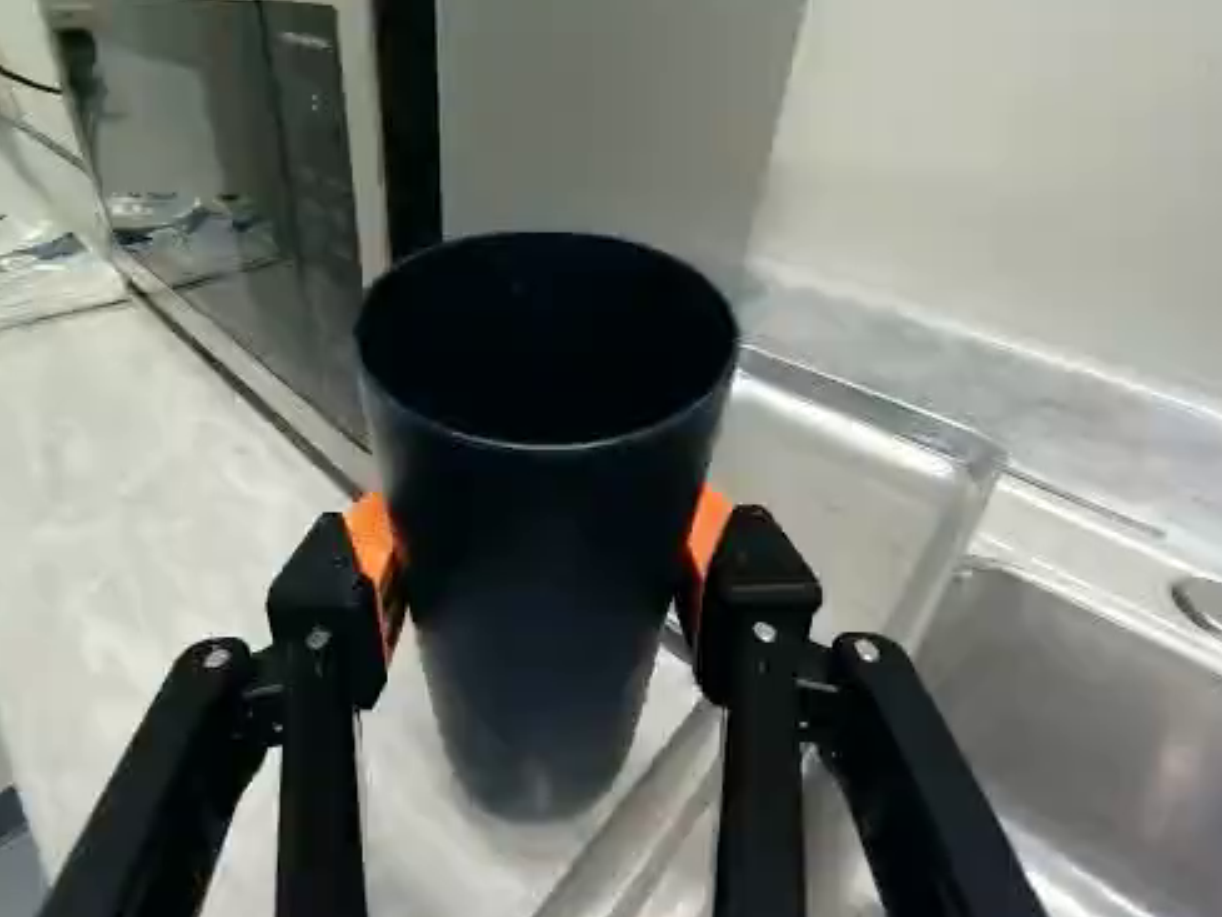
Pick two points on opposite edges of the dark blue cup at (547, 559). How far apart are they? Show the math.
True size ~ 17.8 cm
Edges: (547, 233), (547, 820)
Size in the image = 820 - 233 = 587 px
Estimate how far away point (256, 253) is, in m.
0.360
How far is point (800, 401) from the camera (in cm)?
53.8
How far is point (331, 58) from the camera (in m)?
0.233
